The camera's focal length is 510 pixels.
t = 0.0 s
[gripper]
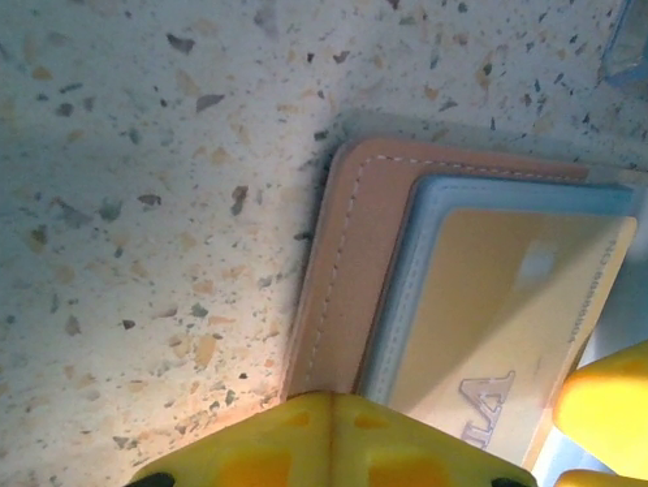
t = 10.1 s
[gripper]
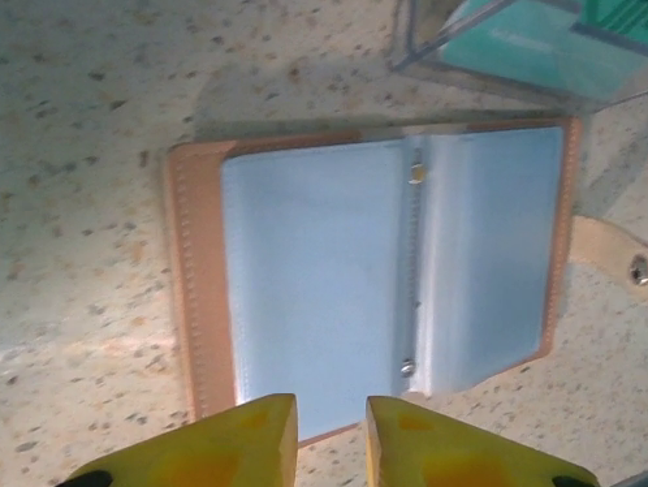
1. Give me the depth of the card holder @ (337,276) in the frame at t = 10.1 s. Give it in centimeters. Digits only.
15.2
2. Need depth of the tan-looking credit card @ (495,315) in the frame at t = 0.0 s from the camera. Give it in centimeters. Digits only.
9.6
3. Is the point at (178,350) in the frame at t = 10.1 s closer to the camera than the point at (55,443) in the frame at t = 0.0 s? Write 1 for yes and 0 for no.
0
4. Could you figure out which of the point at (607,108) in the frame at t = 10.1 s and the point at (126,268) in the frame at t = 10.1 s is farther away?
point at (607,108) in the frame at t = 10.1 s
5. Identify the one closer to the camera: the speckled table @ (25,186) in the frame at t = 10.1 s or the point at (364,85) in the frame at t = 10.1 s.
speckled table @ (25,186) in the frame at t = 10.1 s
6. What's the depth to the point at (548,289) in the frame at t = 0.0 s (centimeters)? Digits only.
10.1
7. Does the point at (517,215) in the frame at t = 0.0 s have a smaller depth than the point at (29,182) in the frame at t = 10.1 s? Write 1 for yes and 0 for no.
1
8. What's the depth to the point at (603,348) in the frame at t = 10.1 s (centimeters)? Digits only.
26.0
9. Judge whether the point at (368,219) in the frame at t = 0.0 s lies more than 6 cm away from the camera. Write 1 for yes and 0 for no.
1
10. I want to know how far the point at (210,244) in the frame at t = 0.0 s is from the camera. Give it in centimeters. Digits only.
7.2
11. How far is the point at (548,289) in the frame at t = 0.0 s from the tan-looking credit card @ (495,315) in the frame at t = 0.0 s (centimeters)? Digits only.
1.4
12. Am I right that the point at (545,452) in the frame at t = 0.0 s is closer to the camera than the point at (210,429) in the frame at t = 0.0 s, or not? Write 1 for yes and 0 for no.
0
